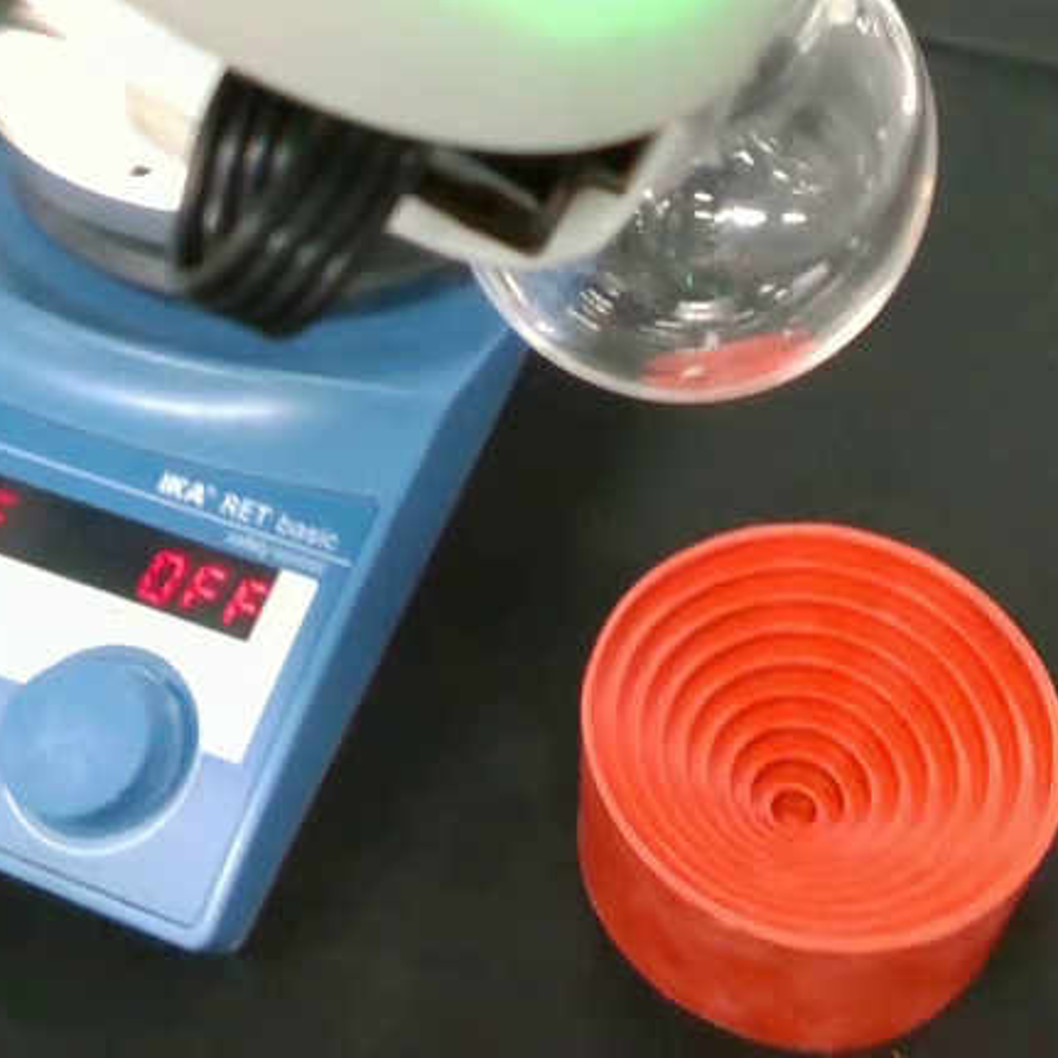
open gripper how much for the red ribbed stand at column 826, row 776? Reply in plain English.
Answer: Probably around 9.2 cm.
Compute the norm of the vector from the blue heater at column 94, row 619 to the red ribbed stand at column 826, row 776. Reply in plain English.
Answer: Roughly 16.2 cm.
